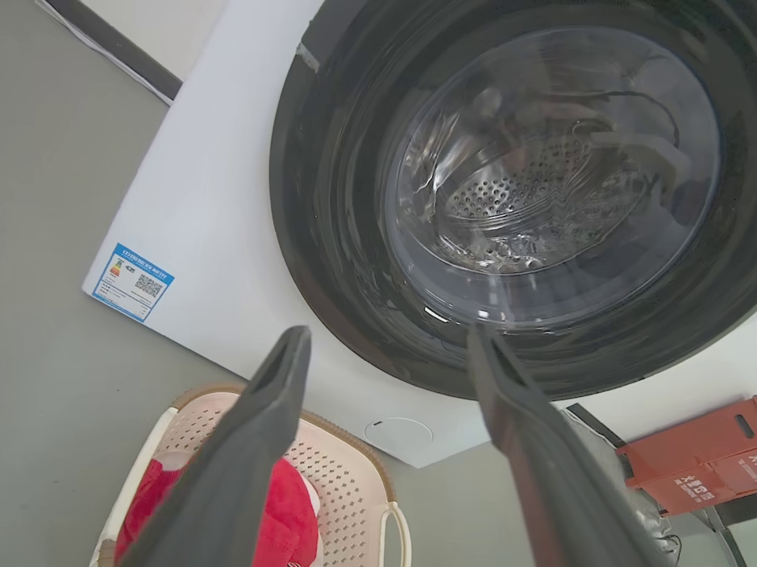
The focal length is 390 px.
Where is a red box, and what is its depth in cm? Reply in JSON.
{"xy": [711, 455], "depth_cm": 110.7}
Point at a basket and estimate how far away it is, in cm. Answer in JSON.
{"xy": [347, 482], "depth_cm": 51.3}
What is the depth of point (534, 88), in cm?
32.4
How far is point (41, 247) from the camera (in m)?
0.485
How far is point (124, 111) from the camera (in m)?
0.715
